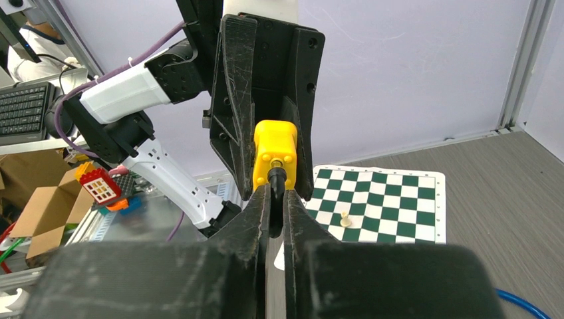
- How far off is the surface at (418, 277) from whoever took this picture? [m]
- 0.03 metres.
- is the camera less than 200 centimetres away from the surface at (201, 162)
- Yes.
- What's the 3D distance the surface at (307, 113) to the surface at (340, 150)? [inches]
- 27 inches.
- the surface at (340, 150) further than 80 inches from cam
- No.
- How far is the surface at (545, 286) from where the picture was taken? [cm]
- 48 centimetres.
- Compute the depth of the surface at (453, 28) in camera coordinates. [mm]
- 665 millimetres.
